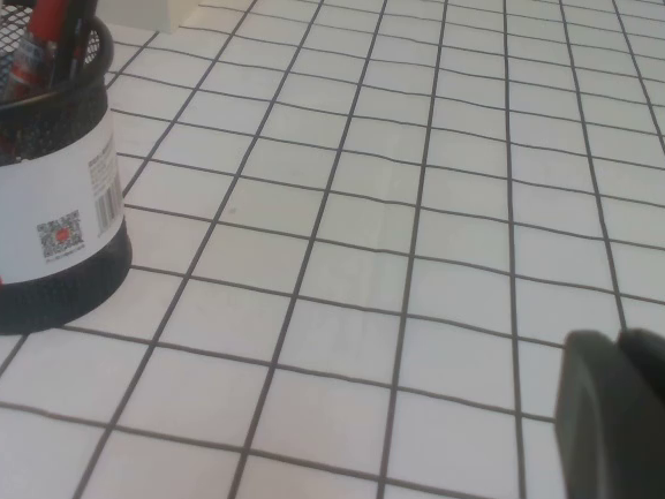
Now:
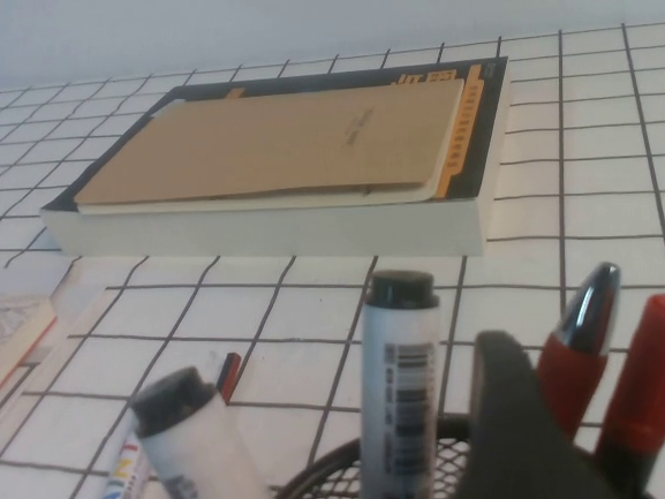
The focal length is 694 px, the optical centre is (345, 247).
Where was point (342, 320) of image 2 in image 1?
hidden
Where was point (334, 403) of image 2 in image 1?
hidden
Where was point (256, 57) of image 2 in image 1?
out of view
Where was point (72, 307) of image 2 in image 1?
out of view
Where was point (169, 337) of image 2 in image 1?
out of view
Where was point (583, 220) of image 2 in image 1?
[253, 28]
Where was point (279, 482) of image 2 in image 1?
out of view
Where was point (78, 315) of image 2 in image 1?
out of view
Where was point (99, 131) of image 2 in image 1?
out of view
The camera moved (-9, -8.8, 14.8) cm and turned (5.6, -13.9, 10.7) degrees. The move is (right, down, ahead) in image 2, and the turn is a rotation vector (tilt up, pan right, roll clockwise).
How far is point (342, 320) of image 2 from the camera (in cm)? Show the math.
Same point in image 1: hidden, so can't triangulate
Depth by eye ≈ 33.6 cm
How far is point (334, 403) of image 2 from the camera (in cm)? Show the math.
Same point in image 1: hidden, so can't triangulate
Depth by eye ≈ 29.3 cm
